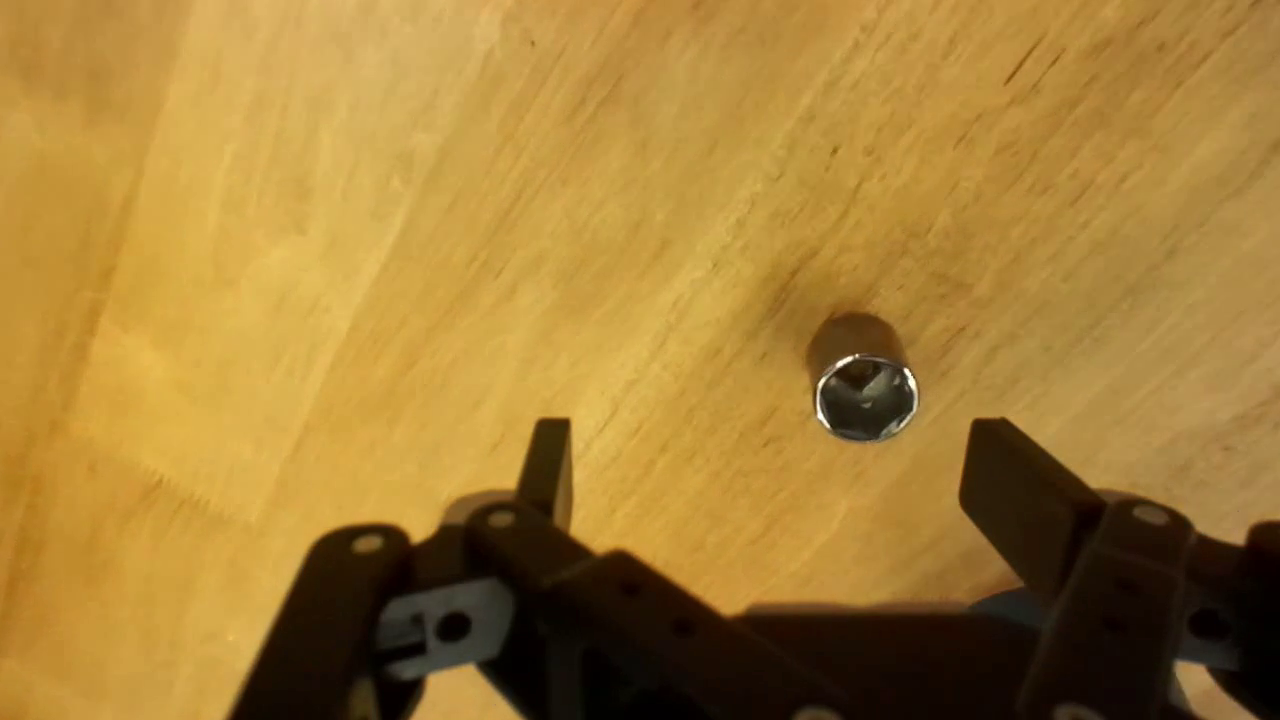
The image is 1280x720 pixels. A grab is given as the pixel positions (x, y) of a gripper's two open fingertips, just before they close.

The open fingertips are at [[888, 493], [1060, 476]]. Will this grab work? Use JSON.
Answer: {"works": false, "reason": "misses"}

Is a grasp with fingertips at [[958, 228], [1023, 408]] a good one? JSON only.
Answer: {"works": false, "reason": "misses"}

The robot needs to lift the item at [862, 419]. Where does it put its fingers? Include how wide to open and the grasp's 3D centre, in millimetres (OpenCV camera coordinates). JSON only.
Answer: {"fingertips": [[773, 385], [945, 347]], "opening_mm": 49, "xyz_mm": [62, 1, 213]}

